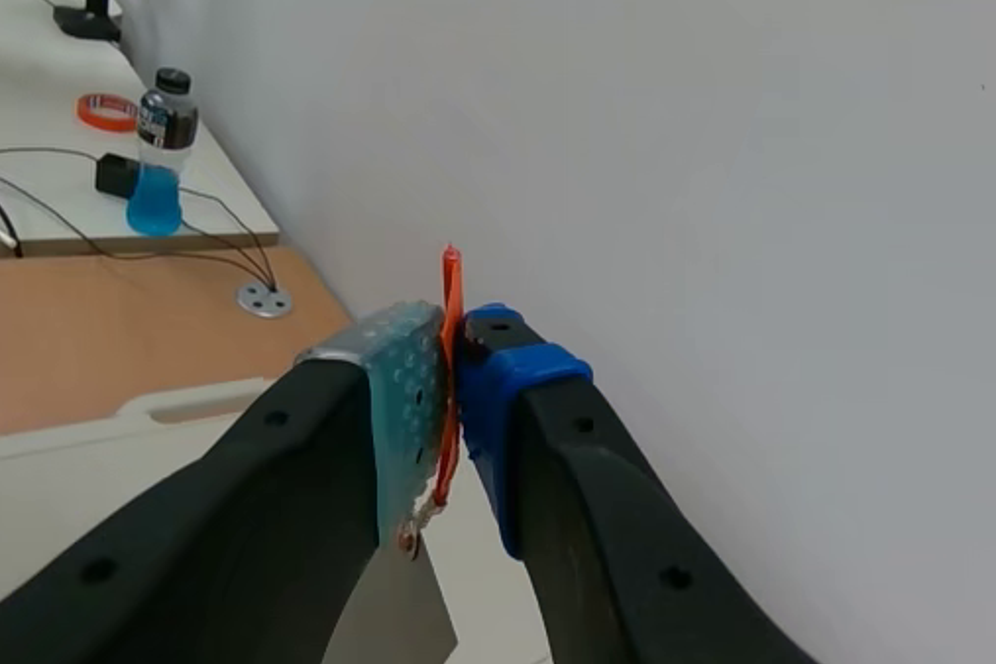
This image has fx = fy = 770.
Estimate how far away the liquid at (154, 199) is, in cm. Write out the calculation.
Physical span ≈ 9.4 cm
Endpoints: (154, 166), (154, 234)
Span in pixels = 234 − 166 = 68 px
Distance from the camera = focal length × physical span / span in pixels = 770 × 9.4 / 68 = 106.4 cm
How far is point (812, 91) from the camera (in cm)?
57.3
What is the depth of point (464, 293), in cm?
89.6
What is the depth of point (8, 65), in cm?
124.4
